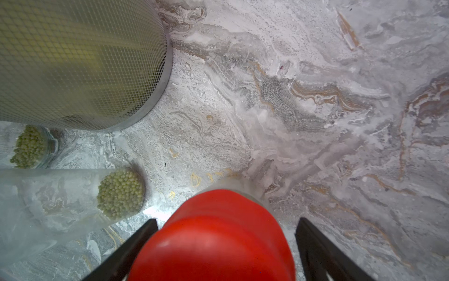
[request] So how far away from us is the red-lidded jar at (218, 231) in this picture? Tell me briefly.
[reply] 5.4 centimetres, roughly.
